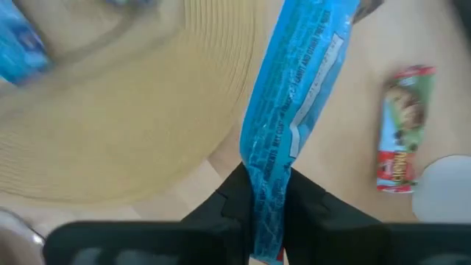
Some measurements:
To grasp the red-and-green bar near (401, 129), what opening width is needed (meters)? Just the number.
0.042

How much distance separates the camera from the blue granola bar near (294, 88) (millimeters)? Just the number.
75

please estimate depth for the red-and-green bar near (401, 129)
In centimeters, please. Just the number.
22.5

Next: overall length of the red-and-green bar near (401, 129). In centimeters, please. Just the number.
12.7

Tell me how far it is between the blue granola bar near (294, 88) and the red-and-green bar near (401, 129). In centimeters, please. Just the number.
20.6

